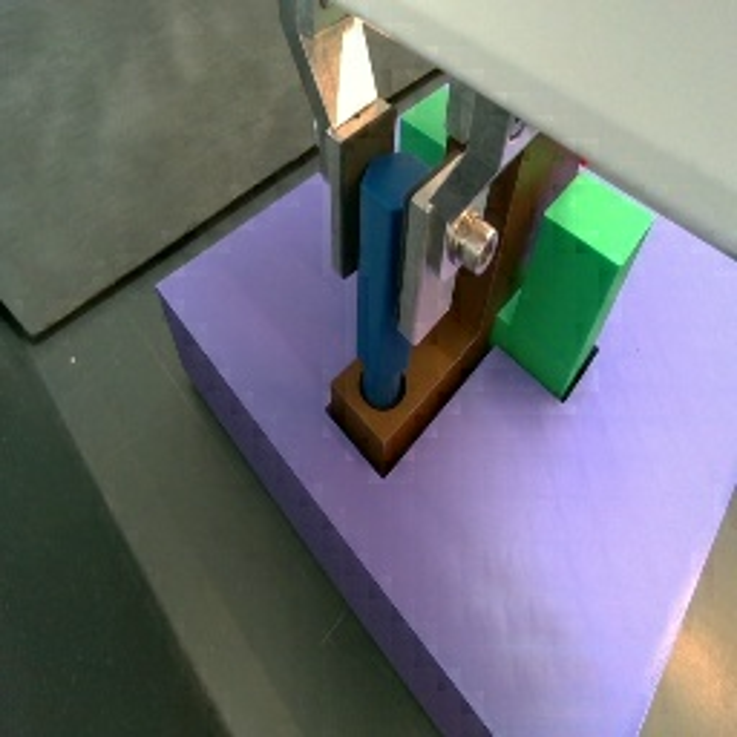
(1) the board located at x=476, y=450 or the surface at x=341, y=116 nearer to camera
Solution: The surface at x=341, y=116
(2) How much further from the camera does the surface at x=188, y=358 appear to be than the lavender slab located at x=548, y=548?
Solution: 7.2 centimetres
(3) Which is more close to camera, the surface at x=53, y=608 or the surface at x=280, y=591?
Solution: The surface at x=53, y=608
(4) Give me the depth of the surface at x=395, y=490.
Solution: 17.0 centimetres
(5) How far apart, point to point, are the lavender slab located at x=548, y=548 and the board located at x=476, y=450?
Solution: 3.7 centimetres
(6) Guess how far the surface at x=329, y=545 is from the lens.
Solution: 18.0 centimetres
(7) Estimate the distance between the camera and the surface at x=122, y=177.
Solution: 29.0 centimetres
